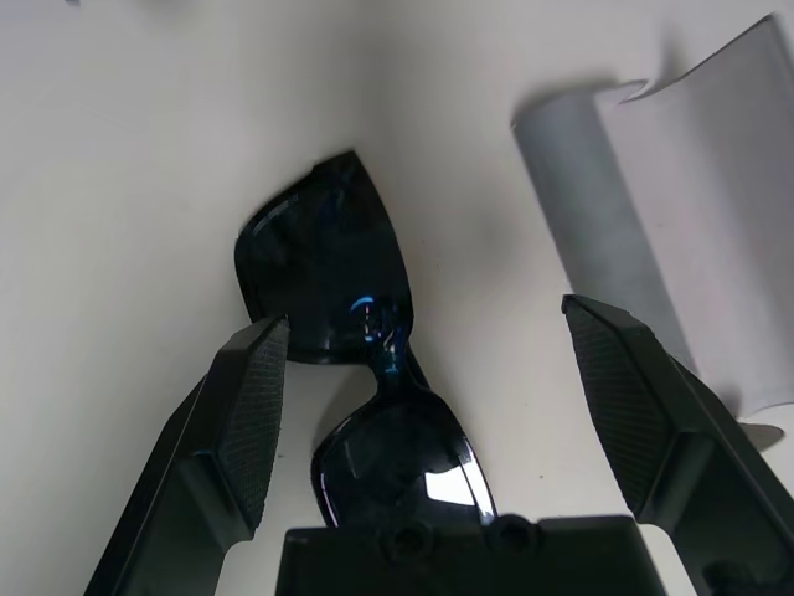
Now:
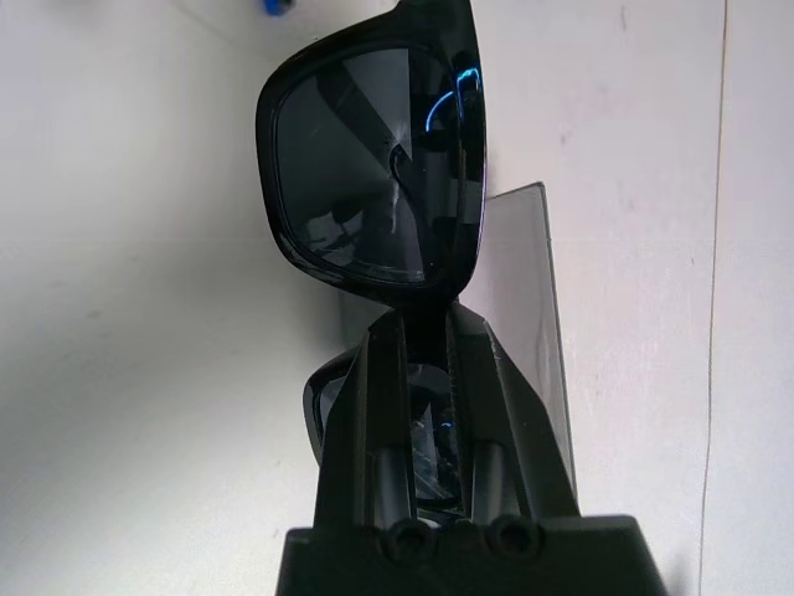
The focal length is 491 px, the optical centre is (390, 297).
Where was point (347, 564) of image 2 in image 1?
on the gripper
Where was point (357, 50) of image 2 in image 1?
moved
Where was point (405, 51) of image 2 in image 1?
out of view
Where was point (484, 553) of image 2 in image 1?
on the gripper
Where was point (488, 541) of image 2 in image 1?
on the gripper
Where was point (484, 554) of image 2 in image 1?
on the gripper
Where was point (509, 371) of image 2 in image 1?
on the gripper
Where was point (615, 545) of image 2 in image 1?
on the gripper
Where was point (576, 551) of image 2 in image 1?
on the gripper
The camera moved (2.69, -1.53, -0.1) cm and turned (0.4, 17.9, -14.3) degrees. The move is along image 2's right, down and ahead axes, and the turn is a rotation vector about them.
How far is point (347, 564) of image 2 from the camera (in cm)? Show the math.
Match in image 1: it moves with the camera, so can't triangulate
Estimated depth ≈ 6.0 cm
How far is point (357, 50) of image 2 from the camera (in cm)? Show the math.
Match in image 1: it moved, so can't triangulate
Estimated depth ≈ 11.6 cm
